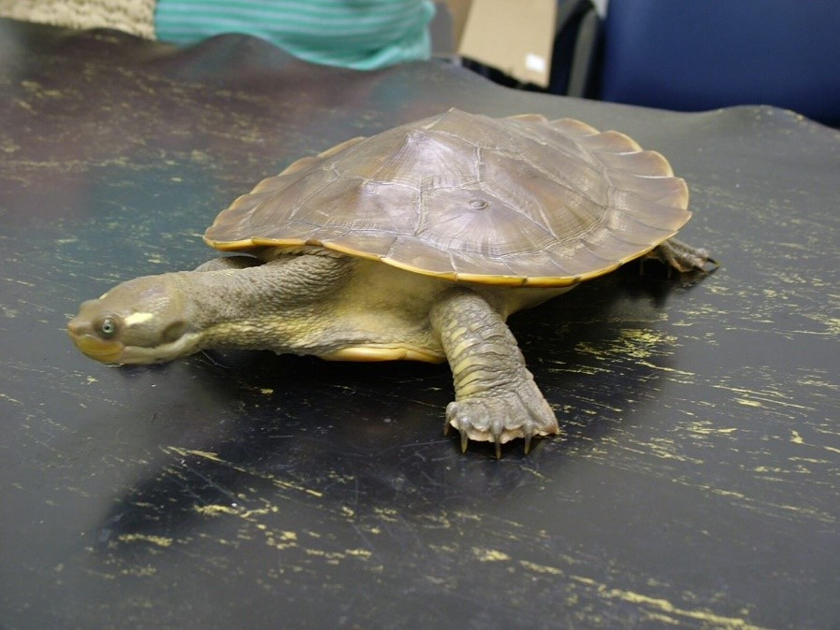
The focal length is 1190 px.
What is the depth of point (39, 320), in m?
0.595
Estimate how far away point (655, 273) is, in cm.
64.7
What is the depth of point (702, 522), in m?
0.475
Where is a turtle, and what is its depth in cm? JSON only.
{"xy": [413, 258], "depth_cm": 52.2}
